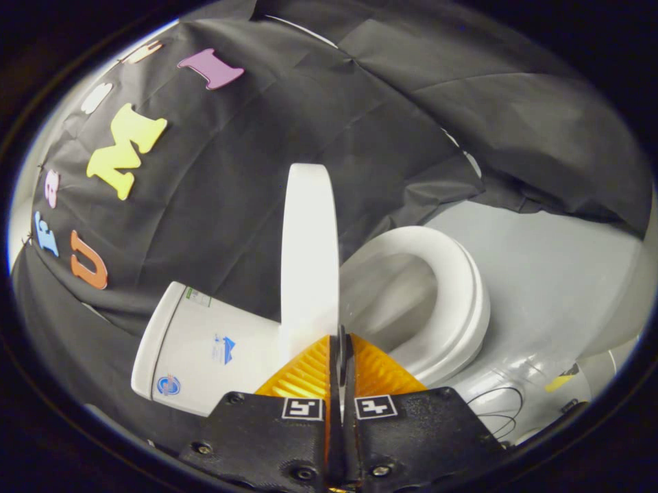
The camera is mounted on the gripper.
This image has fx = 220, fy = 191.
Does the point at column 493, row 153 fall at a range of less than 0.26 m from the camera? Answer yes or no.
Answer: no
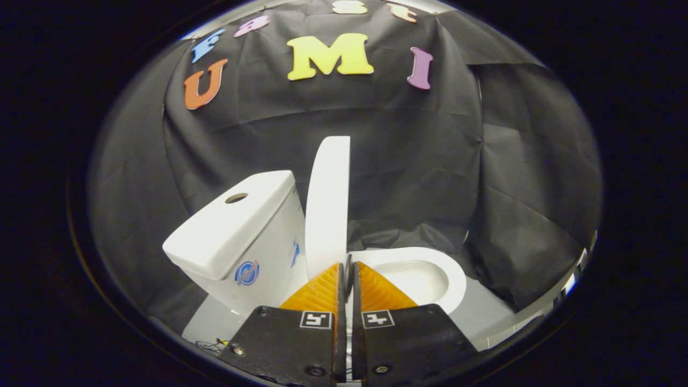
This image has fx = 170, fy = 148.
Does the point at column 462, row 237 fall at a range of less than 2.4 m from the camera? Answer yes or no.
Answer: yes
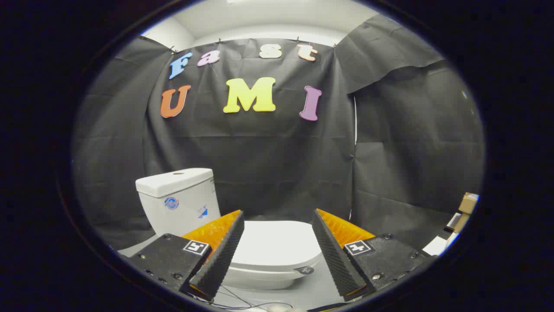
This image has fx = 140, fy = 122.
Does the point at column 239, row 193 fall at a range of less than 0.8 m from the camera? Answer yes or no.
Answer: no
